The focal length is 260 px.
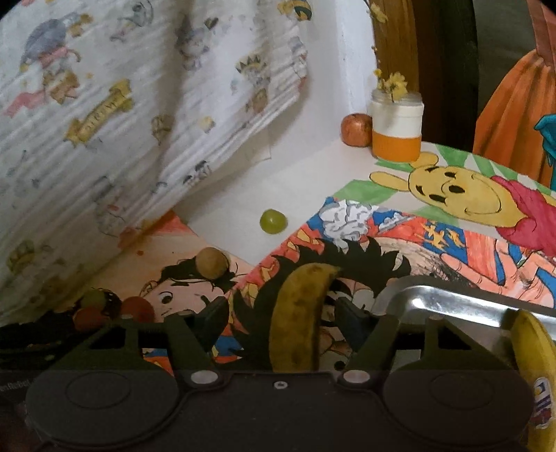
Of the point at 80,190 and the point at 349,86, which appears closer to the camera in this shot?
the point at 80,190

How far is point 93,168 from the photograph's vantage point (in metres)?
0.179

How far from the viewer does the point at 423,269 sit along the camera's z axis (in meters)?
0.197

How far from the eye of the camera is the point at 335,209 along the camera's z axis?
283 mm

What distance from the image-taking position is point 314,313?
0.152 meters

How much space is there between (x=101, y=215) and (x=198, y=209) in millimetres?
129

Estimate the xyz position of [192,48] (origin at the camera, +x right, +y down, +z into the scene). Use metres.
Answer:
(-0.095, -0.205, 0.210)

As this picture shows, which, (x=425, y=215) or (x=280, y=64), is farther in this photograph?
(x=280, y=64)

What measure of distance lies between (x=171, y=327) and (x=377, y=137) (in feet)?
1.260

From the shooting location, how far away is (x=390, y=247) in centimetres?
22.5

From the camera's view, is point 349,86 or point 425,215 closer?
point 425,215

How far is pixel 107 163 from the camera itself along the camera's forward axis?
18.8cm

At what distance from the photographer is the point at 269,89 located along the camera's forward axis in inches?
11.33

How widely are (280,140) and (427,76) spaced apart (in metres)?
0.325

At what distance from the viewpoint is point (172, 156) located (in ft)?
0.807

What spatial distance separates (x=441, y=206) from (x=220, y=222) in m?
0.261

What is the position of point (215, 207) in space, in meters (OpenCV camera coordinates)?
(-0.083, -0.042, 0.322)
